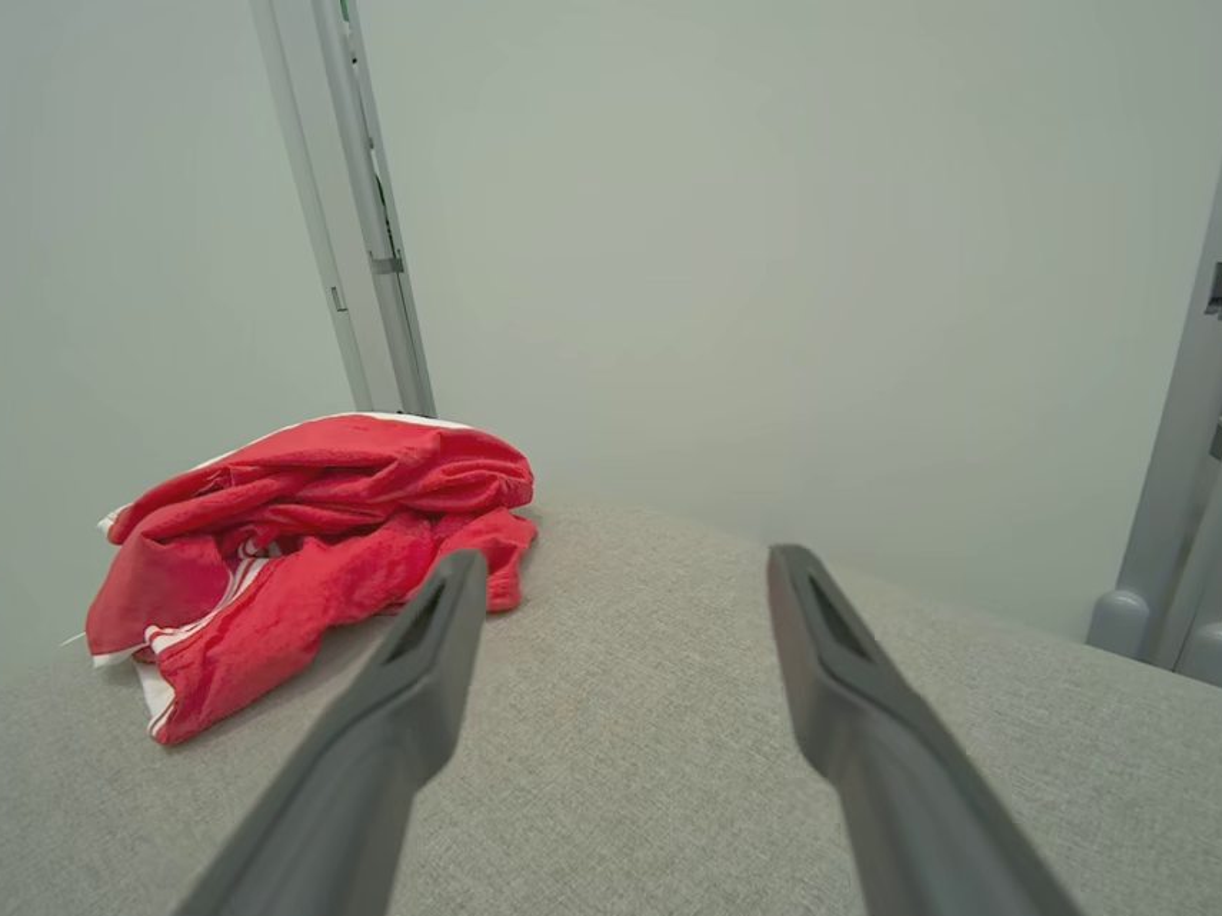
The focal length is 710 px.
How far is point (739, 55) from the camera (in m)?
0.631
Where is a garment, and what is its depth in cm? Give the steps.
Position in the image: (292, 538)
Edges: (87, 644), (528, 465)
Size in the image = sqrt((528 - 87)**2 + (644 - 465)**2) = 476 px
True size ~ 27.1 cm
Distance from the camera = focal length * true size / size in the image = 710 * 27.1 / 476 = 40.4 cm
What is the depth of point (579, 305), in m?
0.885
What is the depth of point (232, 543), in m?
0.397
